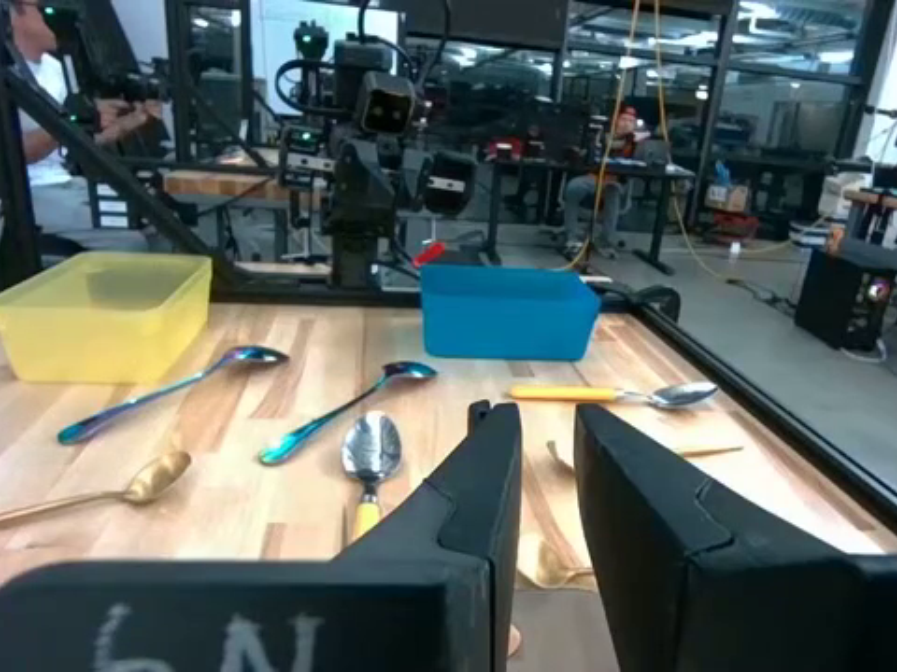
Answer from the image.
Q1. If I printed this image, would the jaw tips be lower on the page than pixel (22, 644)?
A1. No.

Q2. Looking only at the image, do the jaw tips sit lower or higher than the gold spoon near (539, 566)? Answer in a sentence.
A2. In the image, the jaw tips appear higher than the gold spoon near (539, 566).

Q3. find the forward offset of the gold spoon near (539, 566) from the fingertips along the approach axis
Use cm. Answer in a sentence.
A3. Looking down the gripper's axis, the fingertips are behind the gold spoon near (539, 566) by 17.1 centimeters.

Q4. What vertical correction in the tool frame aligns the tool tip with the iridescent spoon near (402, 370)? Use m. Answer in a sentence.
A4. The up/down move of the end effector in its own frame that lines it up with the iridescent spoon near (402, 370) is 0.166 meters down.

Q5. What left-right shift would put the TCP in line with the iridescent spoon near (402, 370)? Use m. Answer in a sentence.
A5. The left-right offset of the iridescent spoon near (402, 370) with respect to the end effector is 0.097 meters to the left.

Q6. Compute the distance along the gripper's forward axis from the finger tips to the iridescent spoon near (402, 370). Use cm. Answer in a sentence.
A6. Along where the gripper points, the separation between its tips and the iridescent spoon near (402, 370) is 39.4 centimeters.

